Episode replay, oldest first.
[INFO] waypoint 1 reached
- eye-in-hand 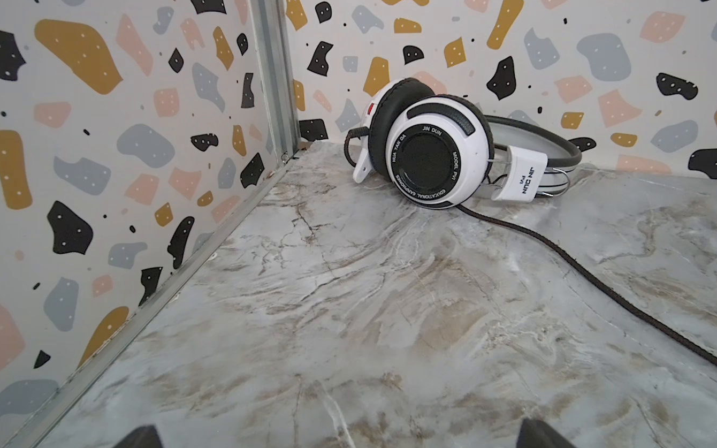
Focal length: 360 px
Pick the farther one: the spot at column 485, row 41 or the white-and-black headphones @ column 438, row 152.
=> Comparing how far the spot at column 485, row 41 and the white-and-black headphones @ column 438, row 152 are from the camera, the farther is the spot at column 485, row 41.
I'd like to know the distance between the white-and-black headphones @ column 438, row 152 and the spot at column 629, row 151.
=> The direct distance between the white-and-black headphones @ column 438, row 152 and the spot at column 629, row 151 works out to 279mm.
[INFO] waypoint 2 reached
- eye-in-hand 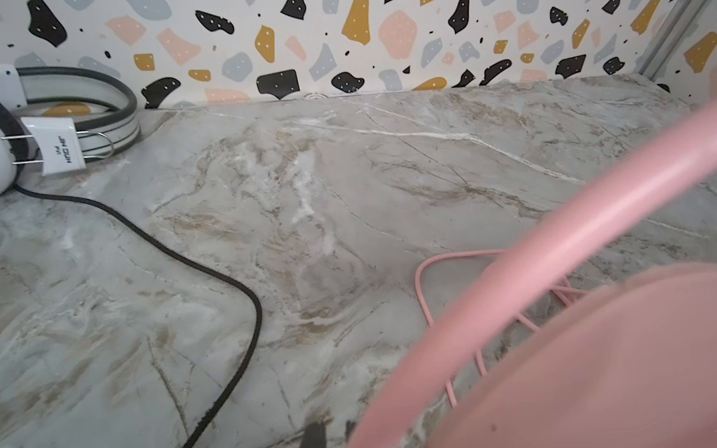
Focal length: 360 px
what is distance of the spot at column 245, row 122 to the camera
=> The estimated depth of the spot at column 245, row 122 from the camera is 431mm.
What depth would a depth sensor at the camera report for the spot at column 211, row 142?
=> By my estimate, the spot at column 211, row 142 is 398mm from the camera.
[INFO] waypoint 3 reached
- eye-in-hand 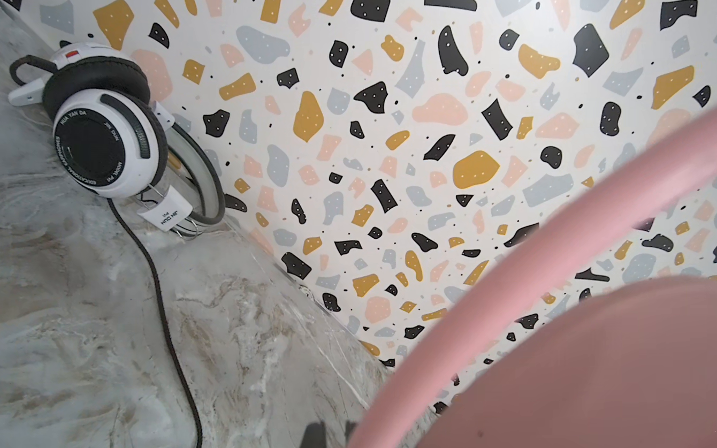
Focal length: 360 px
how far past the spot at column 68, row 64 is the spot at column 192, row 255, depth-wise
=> Along the optical axis, the spot at column 192, row 255 is offset behind the spot at column 68, row 64 by 108mm.
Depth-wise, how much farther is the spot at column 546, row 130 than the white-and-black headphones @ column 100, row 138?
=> From the camera, the spot at column 546, row 130 is more distant than the white-and-black headphones @ column 100, row 138 by 200mm.
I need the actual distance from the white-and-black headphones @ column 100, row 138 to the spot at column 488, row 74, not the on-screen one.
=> The estimated distance from the spot at column 488, row 74 to the white-and-black headphones @ column 100, row 138 is 448mm.
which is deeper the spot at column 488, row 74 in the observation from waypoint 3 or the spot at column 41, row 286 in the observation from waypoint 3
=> As for the spot at column 488, row 74 in the observation from waypoint 3 and the spot at column 41, row 286 in the observation from waypoint 3, the farther away is the spot at column 488, row 74 in the observation from waypoint 3.
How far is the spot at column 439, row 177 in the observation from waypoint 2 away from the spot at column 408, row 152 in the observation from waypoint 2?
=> distance from the spot at column 439, row 177 in the observation from waypoint 2 to the spot at column 408, row 152 in the observation from waypoint 2 is roughly 49mm
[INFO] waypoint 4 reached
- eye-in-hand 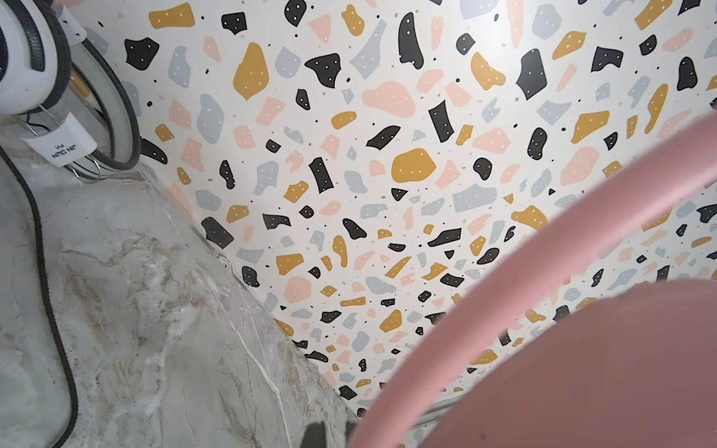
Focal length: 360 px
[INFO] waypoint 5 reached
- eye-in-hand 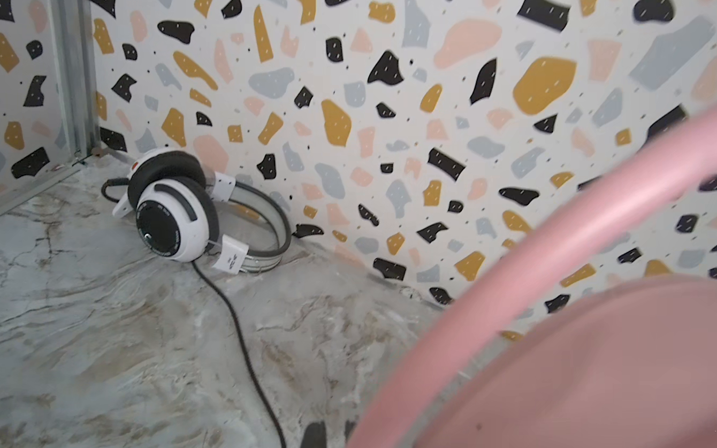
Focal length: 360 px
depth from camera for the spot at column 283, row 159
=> From where the picture was taken, the spot at column 283, row 159 is about 543mm away.
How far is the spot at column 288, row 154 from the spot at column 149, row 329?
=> The spot at column 288, row 154 and the spot at column 149, row 329 sit about 286mm from each other.
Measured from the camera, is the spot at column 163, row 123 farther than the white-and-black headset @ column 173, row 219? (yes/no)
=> yes
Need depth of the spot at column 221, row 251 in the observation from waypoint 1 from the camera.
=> The distance between the lens and the spot at column 221, row 251 in the observation from waypoint 1 is 332mm.
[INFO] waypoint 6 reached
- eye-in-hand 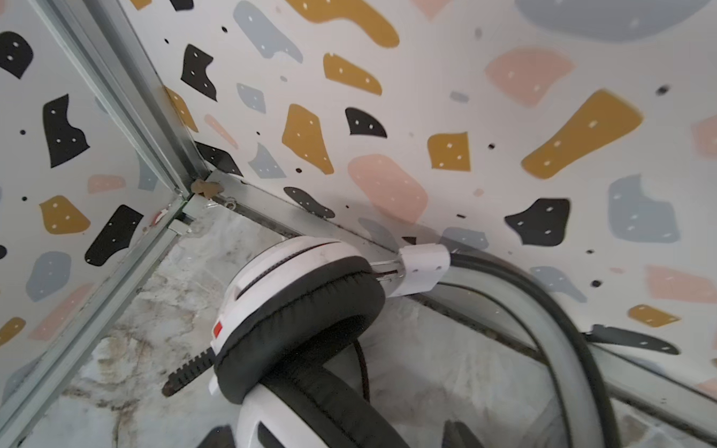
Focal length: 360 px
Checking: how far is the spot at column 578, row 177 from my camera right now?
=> The scene depth at the spot at column 578, row 177 is 175mm.
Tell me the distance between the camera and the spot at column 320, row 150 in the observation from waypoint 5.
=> The estimated depth of the spot at column 320, row 150 in the observation from waypoint 5 from the camera is 527mm.
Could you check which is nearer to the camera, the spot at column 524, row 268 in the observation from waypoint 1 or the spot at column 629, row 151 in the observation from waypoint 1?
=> Weighing the spot at column 524, row 268 in the observation from waypoint 1 against the spot at column 629, row 151 in the observation from waypoint 1 for camera distance, the nearer is the spot at column 524, row 268 in the observation from waypoint 1.
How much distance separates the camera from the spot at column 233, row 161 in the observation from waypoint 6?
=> From where the picture was taken, the spot at column 233, row 161 in the observation from waypoint 6 is about 315mm away.
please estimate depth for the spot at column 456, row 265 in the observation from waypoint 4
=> Relative to the camera, the spot at column 456, row 265 in the observation from waypoint 4 sits at a depth of 671mm.
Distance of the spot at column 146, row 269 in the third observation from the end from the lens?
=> Looking through the camera, the spot at column 146, row 269 in the third observation from the end is about 404mm away.
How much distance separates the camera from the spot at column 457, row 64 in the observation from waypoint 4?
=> In camera coordinates, the spot at column 457, row 64 in the observation from waypoint 4 has a depth of 478mm.
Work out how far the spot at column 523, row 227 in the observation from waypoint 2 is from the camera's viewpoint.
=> The distance from the camera to the spot at column 523, row 227 in the observation from waypoint 2 is 366mm.
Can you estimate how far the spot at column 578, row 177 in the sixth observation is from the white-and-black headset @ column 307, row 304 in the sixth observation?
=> From the white-and-black headset @ column 307, row 304 in the sixth observation to the spot at column 578, row 177 in the sixth observation it is 138mm.
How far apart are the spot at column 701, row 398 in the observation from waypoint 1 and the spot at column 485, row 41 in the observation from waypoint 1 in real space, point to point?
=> A string stretched from the spot at column 701, row 398 in the observation from waypoint 1 to the spot at column 485, row 41 in the observation from waypoint 1 would measure 368mm.
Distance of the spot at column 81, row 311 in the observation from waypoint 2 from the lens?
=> The z-distance from the camera to the spot at column 81, row 311 in the observation from waypoint 2 is 251mm.
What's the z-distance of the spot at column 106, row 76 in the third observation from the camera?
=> From where the picture was taken, the spot at column 106, row 76 in the third observation is about 343mm away.
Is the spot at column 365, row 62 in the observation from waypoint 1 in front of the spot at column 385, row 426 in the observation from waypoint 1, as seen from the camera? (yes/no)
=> no
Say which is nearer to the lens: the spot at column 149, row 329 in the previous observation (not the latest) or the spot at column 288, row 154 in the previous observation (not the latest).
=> Between the spot at column 149, row 329 in the previous observation (not the latest) and the spot at column 288, row 154 in the previous observation (not the latest), the one that comes first in depth is the spot at column 149, row 329 in the previous observation (not the latest).
